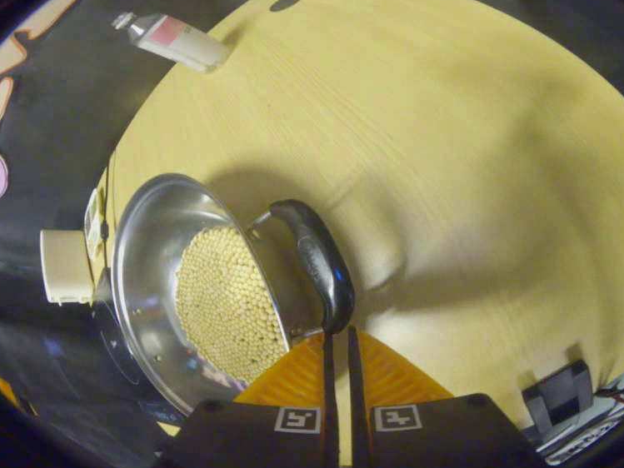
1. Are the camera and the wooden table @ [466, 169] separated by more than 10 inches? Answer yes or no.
no
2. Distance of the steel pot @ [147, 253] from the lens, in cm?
26.4 centimeters
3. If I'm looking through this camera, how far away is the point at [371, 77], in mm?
186 millimeters
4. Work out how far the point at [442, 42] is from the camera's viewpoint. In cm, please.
15.1 centimeters
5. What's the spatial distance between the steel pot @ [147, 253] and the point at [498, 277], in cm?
33.0 centimeters
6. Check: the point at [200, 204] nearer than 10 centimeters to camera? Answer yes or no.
no
